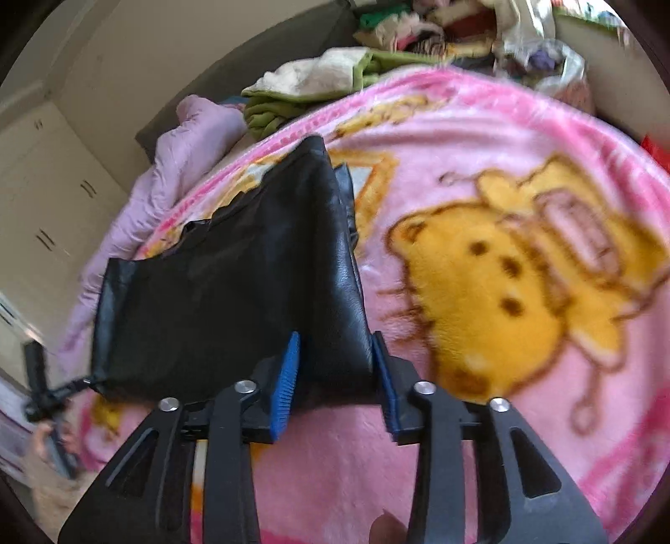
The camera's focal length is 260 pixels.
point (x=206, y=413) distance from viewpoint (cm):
7
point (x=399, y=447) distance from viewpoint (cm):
11
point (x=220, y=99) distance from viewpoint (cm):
151
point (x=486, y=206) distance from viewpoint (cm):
17
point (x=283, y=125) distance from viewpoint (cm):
79
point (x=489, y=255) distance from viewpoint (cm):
14
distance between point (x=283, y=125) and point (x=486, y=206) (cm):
84
